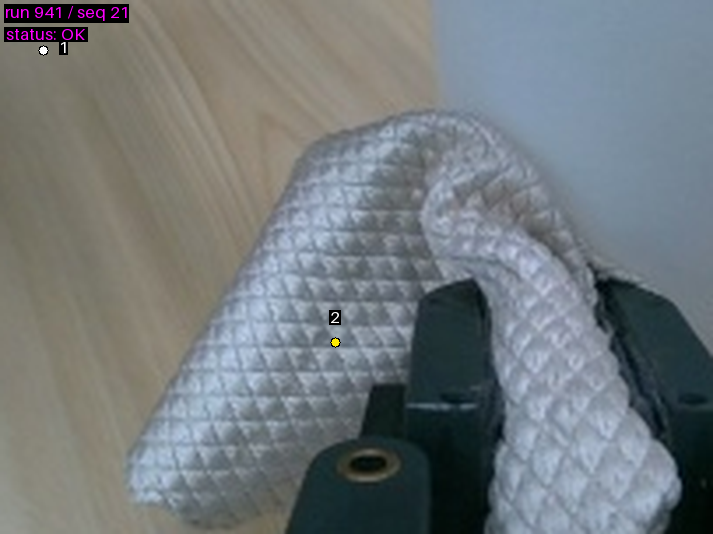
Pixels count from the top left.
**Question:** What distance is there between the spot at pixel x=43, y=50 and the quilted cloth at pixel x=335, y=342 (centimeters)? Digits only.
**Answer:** 21.0

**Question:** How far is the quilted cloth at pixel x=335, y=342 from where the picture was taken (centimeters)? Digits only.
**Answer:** 10.0

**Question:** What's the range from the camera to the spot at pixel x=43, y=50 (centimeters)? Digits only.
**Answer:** 26.8

